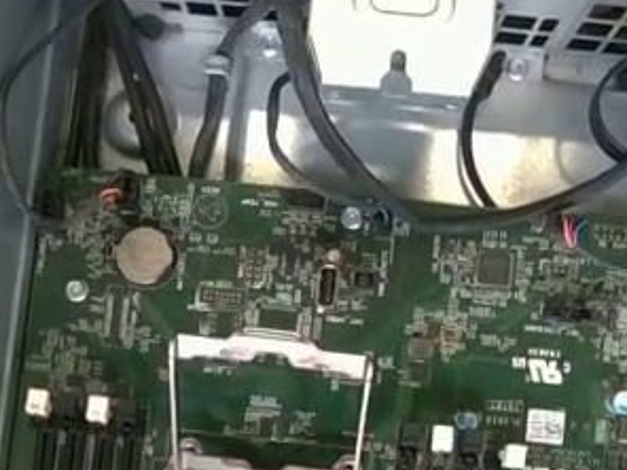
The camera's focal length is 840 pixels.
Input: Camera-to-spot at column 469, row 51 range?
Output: Approximately 0.225 m.
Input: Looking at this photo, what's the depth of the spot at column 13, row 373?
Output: Approximately 0.288 m.
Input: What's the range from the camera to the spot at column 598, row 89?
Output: That's 0.295 m.
